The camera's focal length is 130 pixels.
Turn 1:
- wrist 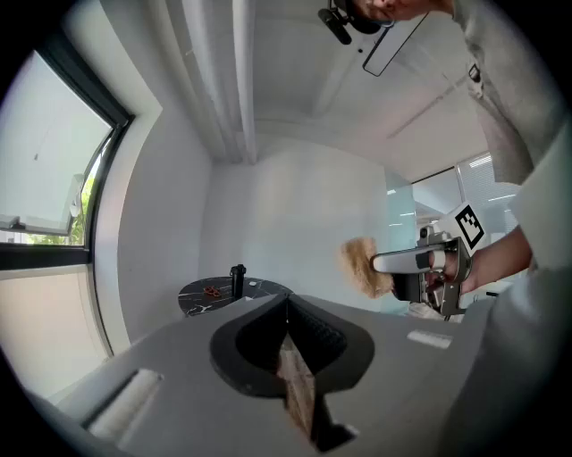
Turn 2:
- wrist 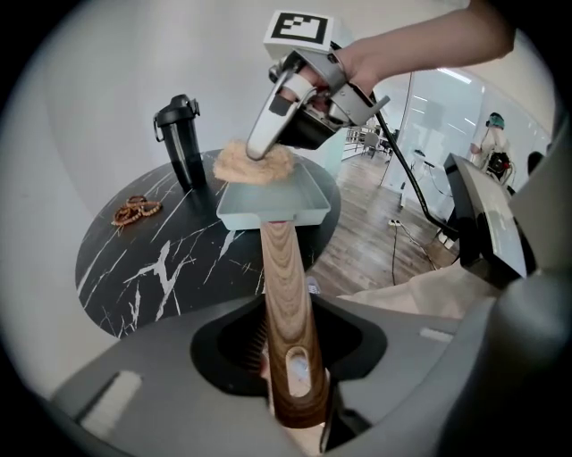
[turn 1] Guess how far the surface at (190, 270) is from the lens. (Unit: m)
1.22 m
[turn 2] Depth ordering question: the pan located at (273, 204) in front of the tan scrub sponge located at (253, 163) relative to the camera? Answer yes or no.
No
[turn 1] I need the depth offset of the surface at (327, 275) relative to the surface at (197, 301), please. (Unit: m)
0.95 m
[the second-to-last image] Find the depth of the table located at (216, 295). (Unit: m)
0.75 m
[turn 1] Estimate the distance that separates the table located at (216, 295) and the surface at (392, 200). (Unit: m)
2.64 m
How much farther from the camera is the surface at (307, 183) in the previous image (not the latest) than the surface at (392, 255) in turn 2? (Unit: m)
0.70 m
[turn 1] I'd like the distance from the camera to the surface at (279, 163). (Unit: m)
1.66 m
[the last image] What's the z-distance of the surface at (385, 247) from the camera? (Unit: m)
1.04 m
